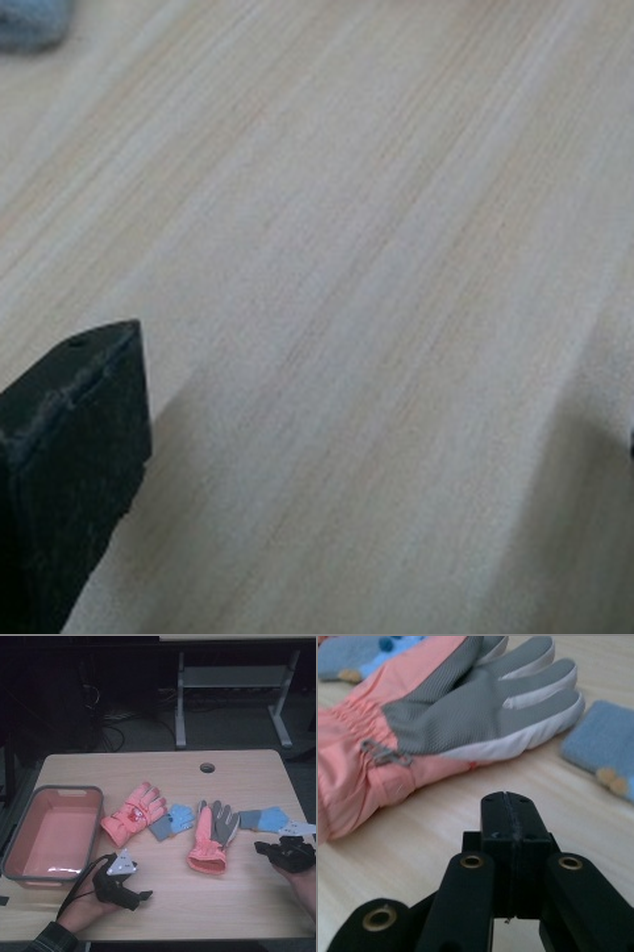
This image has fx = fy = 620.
Question: Which has the lower depth value, pixel (420, 380) or pixel (49, 505)? Answer in a sentence.
Answer: Pixel (49, 505) is nearer.

Question: Pixel (508, 311) further away than pixel (95, 612)?
Answer: Yes

Question: Order pixel (4, 213) and pixel (523, 581) by distance to the camera: which is closest? Answer in a sentence.
Answer: Pixel (523, 581) is closer.

Question: need distance pixel (49, 505) to pixel (508, 311)
Tell me briefly.
Answer: Estimated: 8 cm.

Question: Please compute the straight-line distance between pixel (4, 213) and pixel (523, 581). Answer in a sentence.
Answer: It comes to 12 cm.

